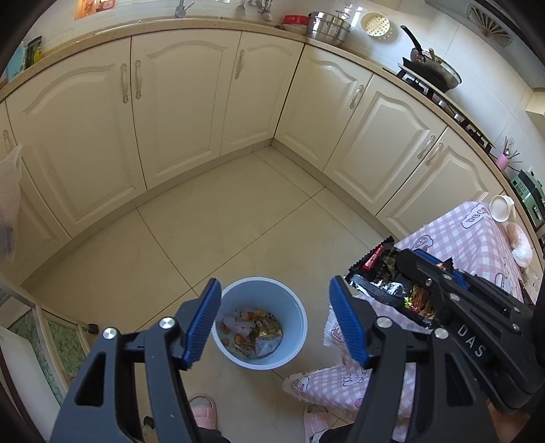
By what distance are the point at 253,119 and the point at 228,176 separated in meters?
0.35

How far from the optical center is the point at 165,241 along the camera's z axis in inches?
32.04

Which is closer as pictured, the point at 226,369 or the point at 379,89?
the point at 226,369

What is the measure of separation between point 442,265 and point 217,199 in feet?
3.27

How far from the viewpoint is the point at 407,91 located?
25.08 inches

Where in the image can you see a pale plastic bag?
[521, 245]

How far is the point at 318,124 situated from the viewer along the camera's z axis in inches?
41.80

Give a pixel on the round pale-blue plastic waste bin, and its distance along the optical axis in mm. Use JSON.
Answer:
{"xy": [296, 310], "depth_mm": 549}

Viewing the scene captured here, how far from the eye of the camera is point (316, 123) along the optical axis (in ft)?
3.50

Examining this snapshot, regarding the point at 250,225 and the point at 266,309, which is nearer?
the point at 266,309

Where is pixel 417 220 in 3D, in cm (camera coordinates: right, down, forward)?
(76.6, -4.0, 94.0)

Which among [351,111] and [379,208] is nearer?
[351,111]

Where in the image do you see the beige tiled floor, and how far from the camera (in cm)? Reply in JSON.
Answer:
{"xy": [221, 225], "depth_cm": 93.4}

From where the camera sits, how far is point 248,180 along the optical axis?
1145mm

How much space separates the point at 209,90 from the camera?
0.69m

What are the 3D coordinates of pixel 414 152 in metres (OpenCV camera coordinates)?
(0.657, -0.352, 0.782)

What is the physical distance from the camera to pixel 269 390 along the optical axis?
585 millimetres

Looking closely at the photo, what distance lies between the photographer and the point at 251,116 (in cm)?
101.2

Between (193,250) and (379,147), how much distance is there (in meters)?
1.00

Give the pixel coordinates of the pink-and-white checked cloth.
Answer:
(477, 232)

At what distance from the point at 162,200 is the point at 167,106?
1.546 feet
